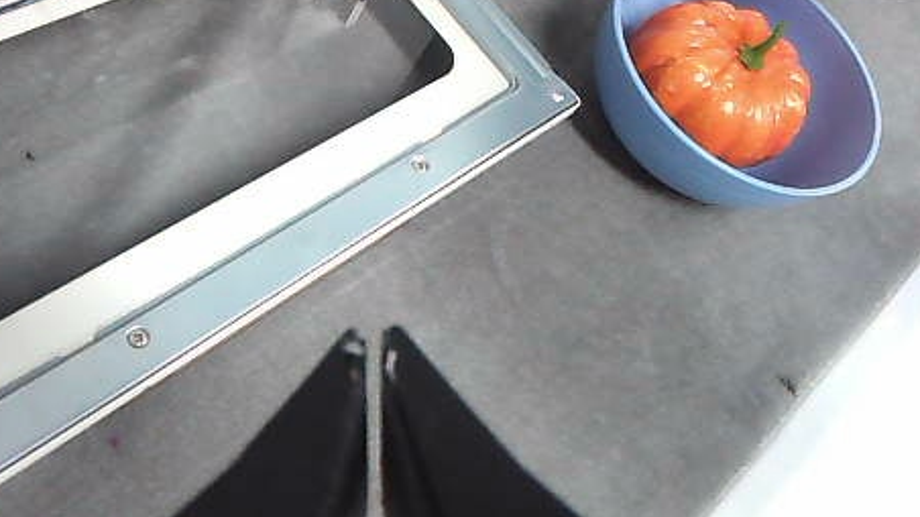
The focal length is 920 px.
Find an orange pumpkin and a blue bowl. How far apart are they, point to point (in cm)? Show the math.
Orange pumpkin: at (729, 78), depth ≈ 41.0 cm
Blue bowl: at (833, 153), depth ≈ 42.0 cm
Gap in the image plane ≈ 6.1 cm
Depth gap = 42.0 - 41.0 = 1.0 cm
Total distance = √(gap in the image plane² + depth gap²) = √(6.1² + 1.0²) = 6.2 cm
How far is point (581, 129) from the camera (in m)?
0.436
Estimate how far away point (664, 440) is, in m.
0.365
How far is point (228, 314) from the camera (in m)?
0.291
